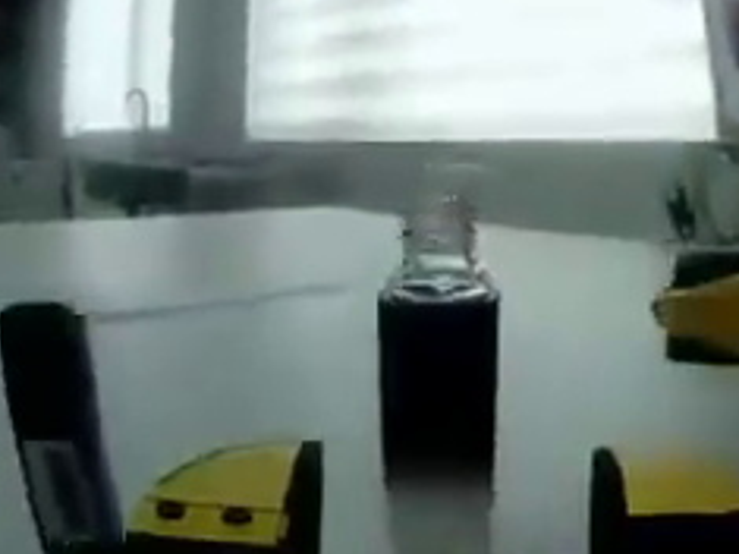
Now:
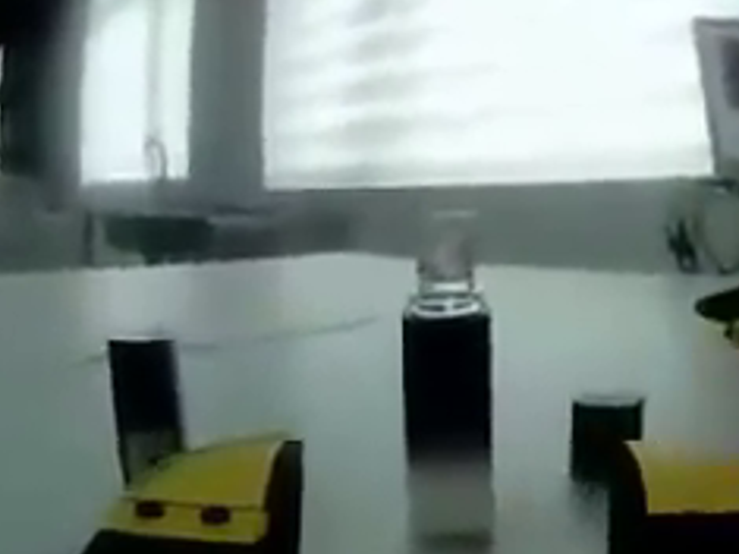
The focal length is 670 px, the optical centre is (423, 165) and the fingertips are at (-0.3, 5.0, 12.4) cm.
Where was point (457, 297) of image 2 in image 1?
[454, 277]
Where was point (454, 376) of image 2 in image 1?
[443, 363]
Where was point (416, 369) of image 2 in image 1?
[398, 357]
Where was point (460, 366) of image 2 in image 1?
[458, 357]
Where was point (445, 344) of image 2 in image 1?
[438, 332]
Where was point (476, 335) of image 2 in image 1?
[480, 321]
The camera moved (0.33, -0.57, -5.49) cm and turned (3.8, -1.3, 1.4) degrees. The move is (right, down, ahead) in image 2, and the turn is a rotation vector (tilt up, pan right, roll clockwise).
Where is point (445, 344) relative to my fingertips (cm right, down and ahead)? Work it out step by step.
In image 1: (438, 332)
Lens distortion: small
Without the rotation = (438, 332) rotated by (-3.8, 1.3, -1.4) degrees = (458, 380)
Parallax in y = 380 - 344 = 36 px
Pixels from centre = 380 - 165 = 215 px
Depth = (focal length × move down - pixels from centre × move ahead) / parallax = (670 × (-0.57) - 215 × (-5.49)) / 36 = (-381.9 - (-1180.35)) / 36 = 798.45 / 36 = 22.2 cm
Right of the camera ≈ 0.8 cm
Down from the camera ≈ 6.1 cm
From the fingertips = (right, down, depth) - fingertips = (0.8, 6.1, 22.2) - (-0.3, 5.0, 12.4) = (1.1, 1.1, 9.8) cm
Between the fingers? no
